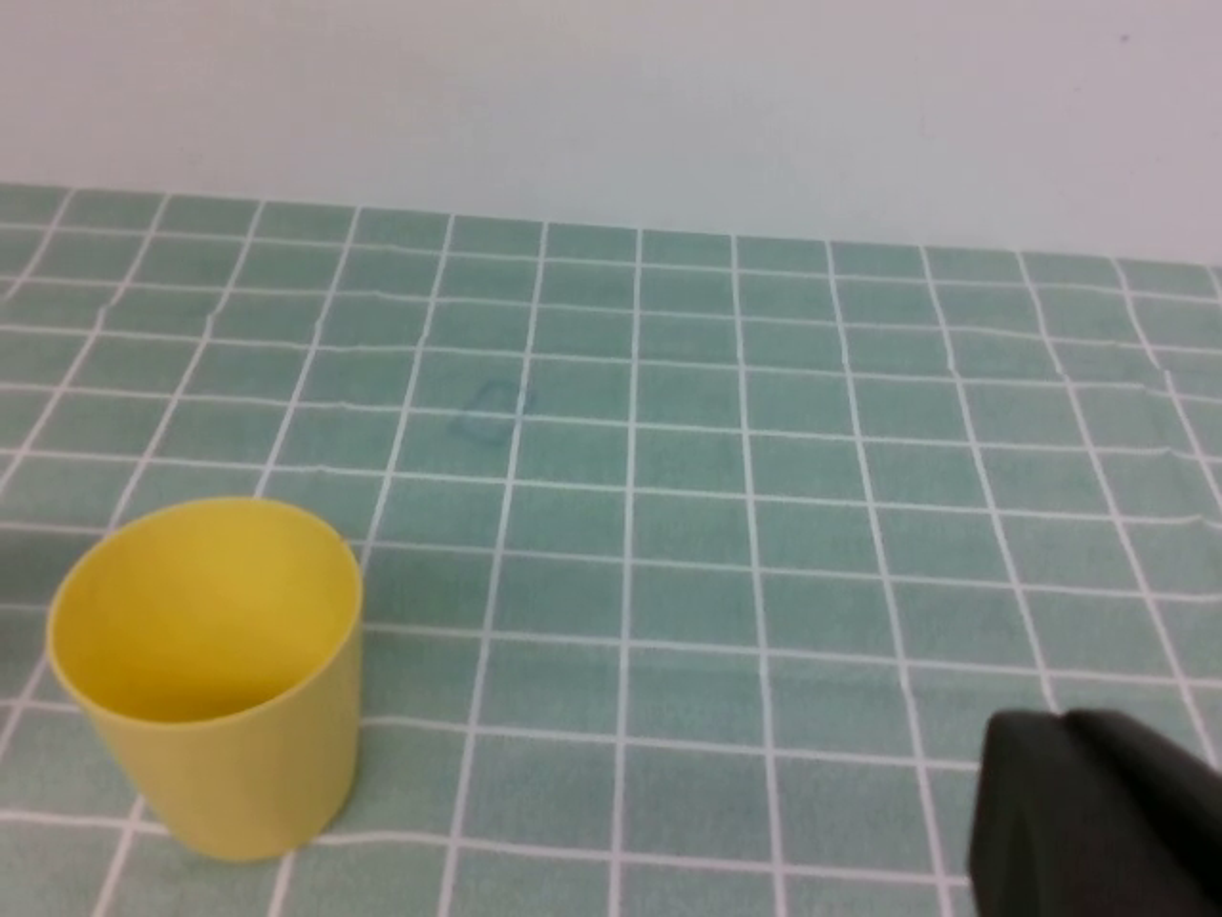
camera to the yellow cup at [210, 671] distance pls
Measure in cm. 35 cm.
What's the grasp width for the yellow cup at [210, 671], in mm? 75 mm.
